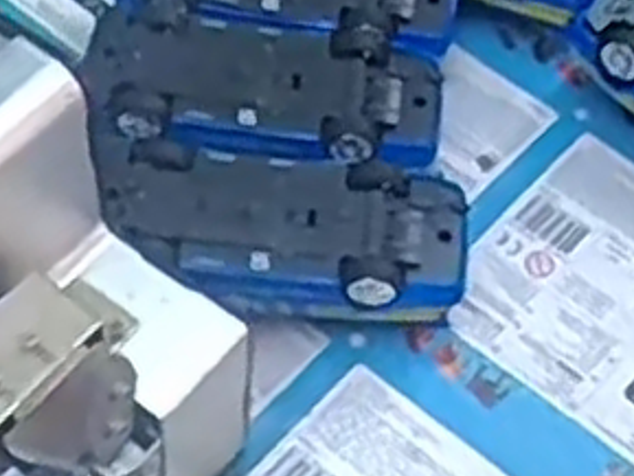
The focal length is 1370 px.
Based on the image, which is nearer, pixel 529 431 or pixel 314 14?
pixel 529 431

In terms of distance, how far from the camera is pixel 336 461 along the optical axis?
454 millimetres

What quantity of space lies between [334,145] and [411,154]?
0.028 meters

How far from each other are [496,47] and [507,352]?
148 mm

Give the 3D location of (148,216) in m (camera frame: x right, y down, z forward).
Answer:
(-0.057, -0.007, 0.457)

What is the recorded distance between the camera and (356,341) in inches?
18.88

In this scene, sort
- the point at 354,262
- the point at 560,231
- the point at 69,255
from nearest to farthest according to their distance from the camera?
the point at 69,255
the point at 354,262
the point at 560,231

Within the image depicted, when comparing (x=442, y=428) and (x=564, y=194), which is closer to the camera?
(x=442, y=428)

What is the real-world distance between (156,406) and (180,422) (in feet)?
0.245

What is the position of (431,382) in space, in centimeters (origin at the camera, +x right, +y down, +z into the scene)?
(4.0, 5.0, 47.5)

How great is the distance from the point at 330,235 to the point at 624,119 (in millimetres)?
148

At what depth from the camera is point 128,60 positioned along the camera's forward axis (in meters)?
0.494

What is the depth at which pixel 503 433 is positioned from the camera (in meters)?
0.465

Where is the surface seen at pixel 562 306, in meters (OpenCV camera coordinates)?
(0.089, 0.025, 0.495)

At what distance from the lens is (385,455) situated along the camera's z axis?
1.499 ft

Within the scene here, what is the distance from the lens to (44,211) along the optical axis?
0.392m

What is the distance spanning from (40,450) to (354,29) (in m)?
0.223

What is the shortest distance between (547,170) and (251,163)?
0.125 metres

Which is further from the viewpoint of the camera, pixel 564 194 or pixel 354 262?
pixel 564 194

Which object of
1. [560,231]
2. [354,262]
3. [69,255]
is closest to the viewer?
[69,255]

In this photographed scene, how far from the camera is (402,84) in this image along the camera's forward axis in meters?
0.502

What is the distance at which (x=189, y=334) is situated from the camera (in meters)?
0.384

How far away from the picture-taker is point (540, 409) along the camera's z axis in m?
0.472
